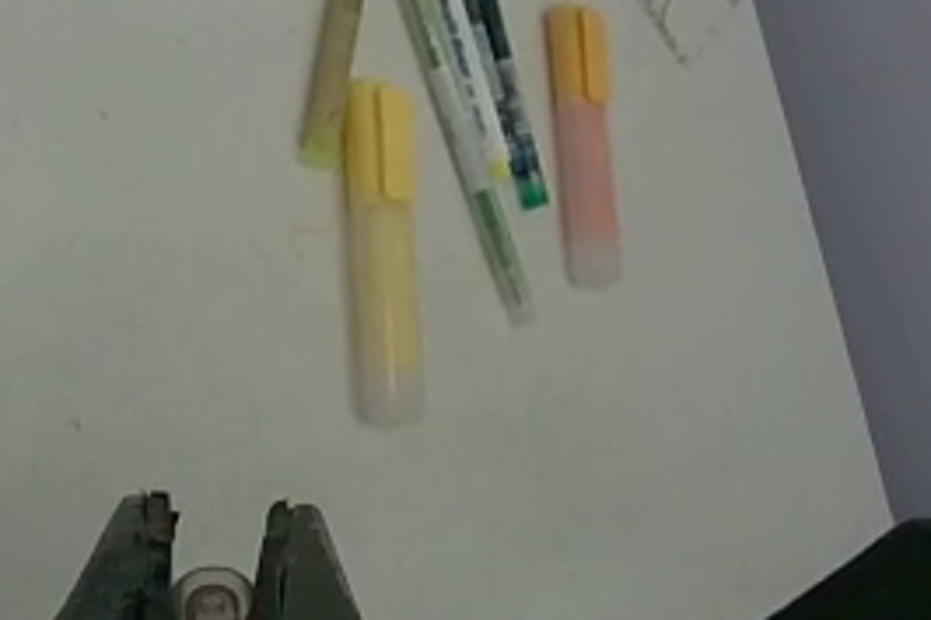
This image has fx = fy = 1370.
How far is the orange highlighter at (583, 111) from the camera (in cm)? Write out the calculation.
Actual size ~ 11.7 cm
Edges: (575, 4), (597, 287)
Size in the image = sqrt((597 - 575)**2 + (287 - 4)**2) = 284 px
Depth = focal length * actual size / size in the image = 1370 * 11.7 / 284 = 56.4 cm
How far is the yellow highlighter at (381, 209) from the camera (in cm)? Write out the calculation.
Actual size ~ 11.6 cm
Edges: (377, 81), (388, 424)
Size in the image = sqrt((388 - 377)**2 + (424 - 81)**2) = 343 px
Depth = focal length * actual size / size in the image = 1370 * 11.6 / 343 = 46.3 cm
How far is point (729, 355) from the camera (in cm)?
61.4
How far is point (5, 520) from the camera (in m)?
0.358
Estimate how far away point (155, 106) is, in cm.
41.8
